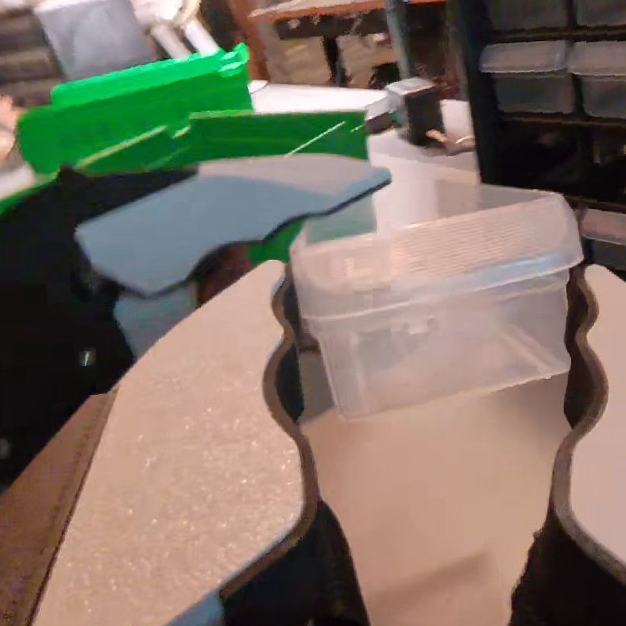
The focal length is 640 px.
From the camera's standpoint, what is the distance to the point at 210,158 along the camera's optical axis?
2.149ft

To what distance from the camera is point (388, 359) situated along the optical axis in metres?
0.128

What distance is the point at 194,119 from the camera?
2.096ft

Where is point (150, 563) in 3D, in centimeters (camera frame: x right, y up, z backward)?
(-1.6, -2.7, -7.3)

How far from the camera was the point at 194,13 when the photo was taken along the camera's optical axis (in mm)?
1126

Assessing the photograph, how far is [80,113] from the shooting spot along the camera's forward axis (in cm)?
84.3

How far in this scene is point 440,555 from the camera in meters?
0.258

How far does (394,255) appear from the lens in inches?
4.80

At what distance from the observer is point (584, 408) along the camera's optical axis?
9.1 centimetres

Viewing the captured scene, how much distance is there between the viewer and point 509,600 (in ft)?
0.755
